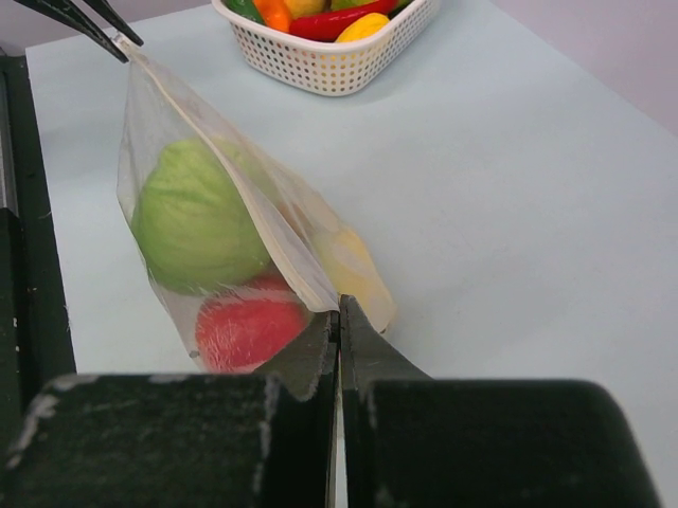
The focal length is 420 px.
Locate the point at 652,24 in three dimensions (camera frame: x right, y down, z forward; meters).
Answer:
(0.365, -0.261, 0.478)

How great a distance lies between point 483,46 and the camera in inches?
23.82

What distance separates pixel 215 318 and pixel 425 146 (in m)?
0.349

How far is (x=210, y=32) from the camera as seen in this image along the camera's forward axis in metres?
0.625

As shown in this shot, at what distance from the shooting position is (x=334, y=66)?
0.488 metres

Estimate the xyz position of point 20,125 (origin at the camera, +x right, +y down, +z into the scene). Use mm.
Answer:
(-403, -156, 523)

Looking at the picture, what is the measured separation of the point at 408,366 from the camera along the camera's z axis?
0.085m

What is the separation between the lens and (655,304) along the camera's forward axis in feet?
1.243

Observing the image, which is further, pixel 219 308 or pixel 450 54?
pixel 450 54

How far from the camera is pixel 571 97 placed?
0.541 m

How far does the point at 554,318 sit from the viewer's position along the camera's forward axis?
0.372 meters

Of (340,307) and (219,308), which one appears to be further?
(219,308)

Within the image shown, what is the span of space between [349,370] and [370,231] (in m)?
0.346

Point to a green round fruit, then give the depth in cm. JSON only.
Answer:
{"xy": [196, 222], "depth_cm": 22.4}

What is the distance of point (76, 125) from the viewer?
0.512 metres

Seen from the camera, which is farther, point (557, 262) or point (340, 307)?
point (557, 262)

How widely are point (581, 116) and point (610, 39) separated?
11.0cm

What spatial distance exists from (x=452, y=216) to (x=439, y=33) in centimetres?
34.9
